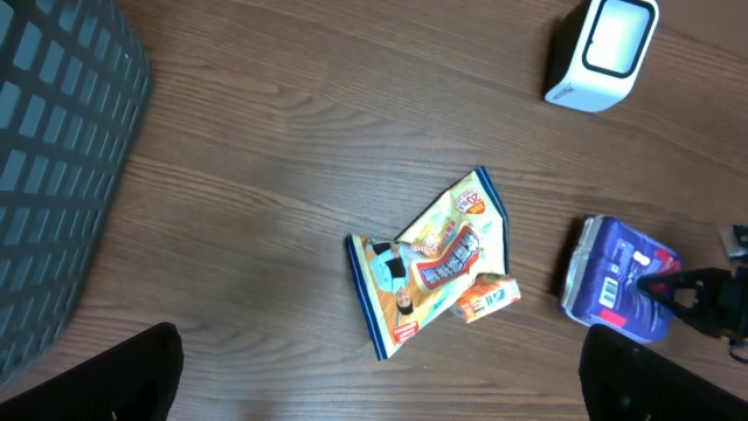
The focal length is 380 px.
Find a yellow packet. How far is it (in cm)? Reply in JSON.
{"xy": [414, 270], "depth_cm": 42.0}
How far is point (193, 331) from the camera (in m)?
0.422
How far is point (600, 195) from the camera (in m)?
0.515
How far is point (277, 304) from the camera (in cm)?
43.9
